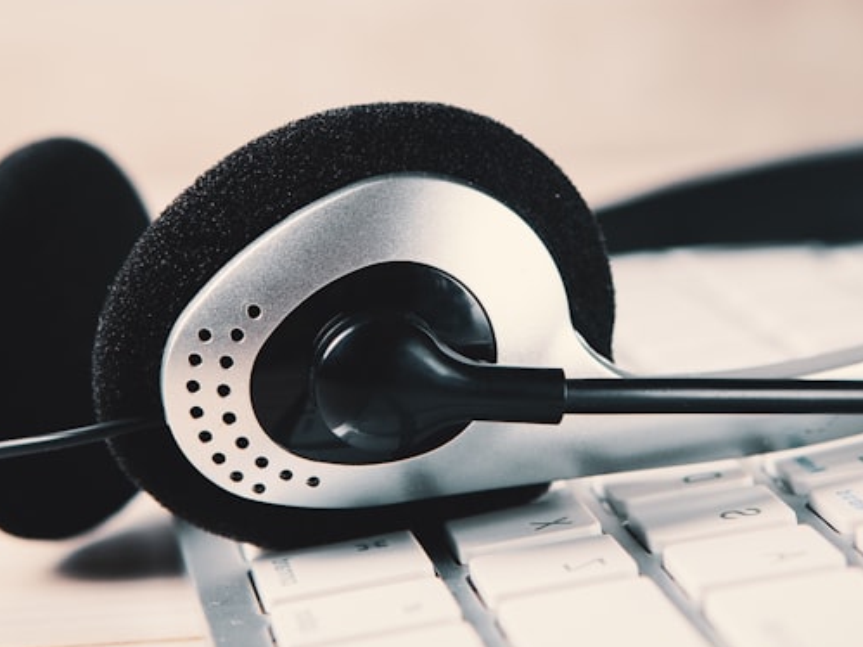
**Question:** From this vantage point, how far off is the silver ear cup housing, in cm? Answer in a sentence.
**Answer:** It's about 21 centimeters away.

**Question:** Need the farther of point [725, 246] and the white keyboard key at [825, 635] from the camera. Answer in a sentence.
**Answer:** I'd go with point [725, 246].

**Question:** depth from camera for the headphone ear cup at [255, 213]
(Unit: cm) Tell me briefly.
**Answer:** 21 centimeters or so.

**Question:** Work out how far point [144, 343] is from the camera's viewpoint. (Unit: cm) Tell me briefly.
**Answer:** Looks like 22 centimeters.

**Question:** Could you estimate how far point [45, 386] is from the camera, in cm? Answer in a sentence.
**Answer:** It's 24 centimeters away.

